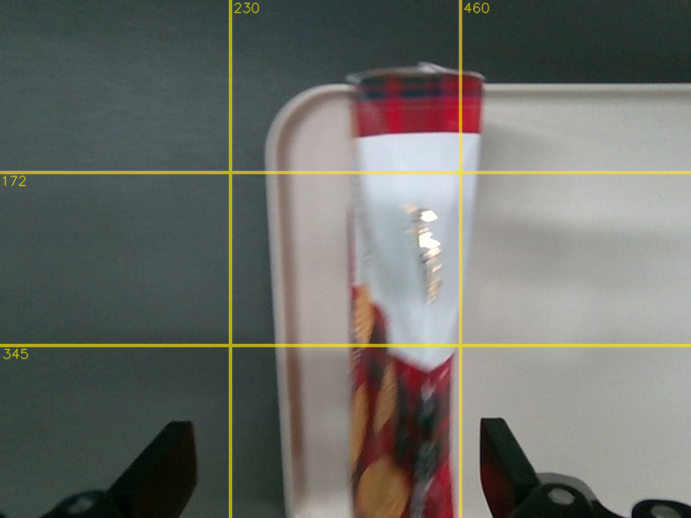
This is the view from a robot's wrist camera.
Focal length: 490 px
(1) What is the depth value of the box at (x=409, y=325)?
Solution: Estimated at 0.139 meters.
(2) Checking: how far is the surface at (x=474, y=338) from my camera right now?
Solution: The surface at (x=474, y=338) sits about 0.270 meters away.
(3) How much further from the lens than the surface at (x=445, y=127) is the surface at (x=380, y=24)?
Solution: By about 0.109 meters.
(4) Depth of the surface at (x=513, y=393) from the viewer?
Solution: 0.276 meters.
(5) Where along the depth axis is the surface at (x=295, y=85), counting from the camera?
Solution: It's roughly 0.247 meters from the lens.
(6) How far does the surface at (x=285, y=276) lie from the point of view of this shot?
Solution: Looks like 0.265 meters.
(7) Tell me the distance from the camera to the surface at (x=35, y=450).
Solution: Approximately 0.293 meters.
